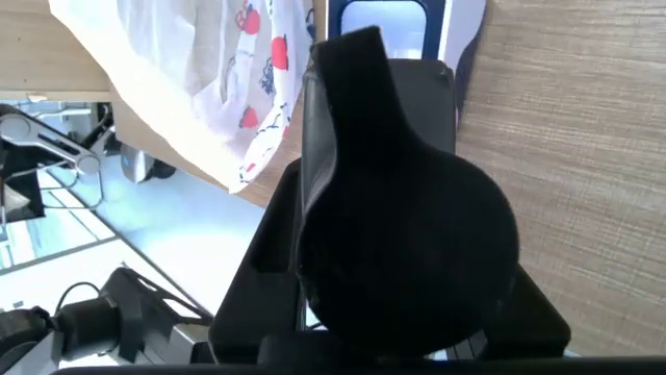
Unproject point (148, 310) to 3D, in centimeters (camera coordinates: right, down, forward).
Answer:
(-26.9, 18.4, 50.1)

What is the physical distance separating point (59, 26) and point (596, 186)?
2.524ft

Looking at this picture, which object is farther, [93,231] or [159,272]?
[93,231]

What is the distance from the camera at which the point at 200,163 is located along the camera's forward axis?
1.187ft

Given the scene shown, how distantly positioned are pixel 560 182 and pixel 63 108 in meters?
2.867

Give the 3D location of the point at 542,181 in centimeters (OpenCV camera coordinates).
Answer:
(15.0, -0.3, 24.0)

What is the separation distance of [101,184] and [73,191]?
1.820ft

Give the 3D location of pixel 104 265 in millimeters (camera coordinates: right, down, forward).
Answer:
(-1615, 563, 2425)

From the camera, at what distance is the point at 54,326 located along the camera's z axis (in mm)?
471

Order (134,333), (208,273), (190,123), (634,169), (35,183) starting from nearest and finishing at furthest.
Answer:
(634,169) < (190,123) < (134,333) < (208,273) < (35,183)

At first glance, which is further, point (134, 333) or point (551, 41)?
point (134, 333)

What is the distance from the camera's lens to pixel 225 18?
0.400m

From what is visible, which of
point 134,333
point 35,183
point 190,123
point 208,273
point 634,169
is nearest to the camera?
point 634,169

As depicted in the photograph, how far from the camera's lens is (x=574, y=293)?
24.2cm

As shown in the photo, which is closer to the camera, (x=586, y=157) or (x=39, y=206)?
(x=586, y=157)

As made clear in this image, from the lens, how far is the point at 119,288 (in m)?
0.541

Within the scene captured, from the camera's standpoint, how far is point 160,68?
0.407 m

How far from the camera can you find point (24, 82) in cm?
56.8

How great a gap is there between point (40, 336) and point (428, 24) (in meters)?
0.589

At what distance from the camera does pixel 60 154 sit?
1.547m

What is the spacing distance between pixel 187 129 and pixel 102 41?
11.1cm

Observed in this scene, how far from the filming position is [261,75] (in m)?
0.384

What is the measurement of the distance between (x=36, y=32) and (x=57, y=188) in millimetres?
2935
